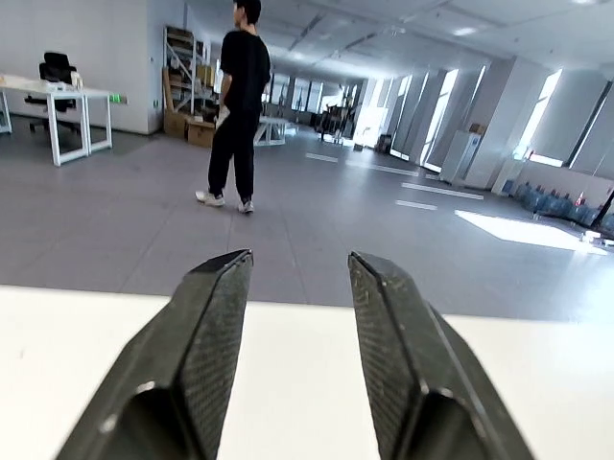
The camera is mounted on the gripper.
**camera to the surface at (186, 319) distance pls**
6.1 cm

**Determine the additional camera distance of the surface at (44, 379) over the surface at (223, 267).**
21.5 cm

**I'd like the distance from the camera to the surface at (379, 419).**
6.6 cm

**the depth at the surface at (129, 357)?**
5.6 cm

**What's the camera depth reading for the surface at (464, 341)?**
6.0 cm

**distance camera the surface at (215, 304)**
6.7 cm

